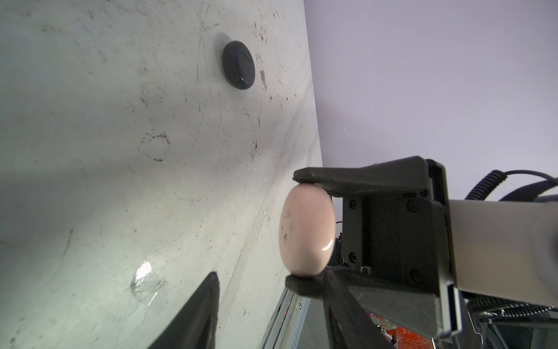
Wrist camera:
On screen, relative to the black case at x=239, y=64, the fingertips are lower.
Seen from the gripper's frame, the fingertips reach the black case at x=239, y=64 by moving 1.6 inches left, 3.5 inches up and 7.2 inches forward.
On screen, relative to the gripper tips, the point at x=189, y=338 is lower.
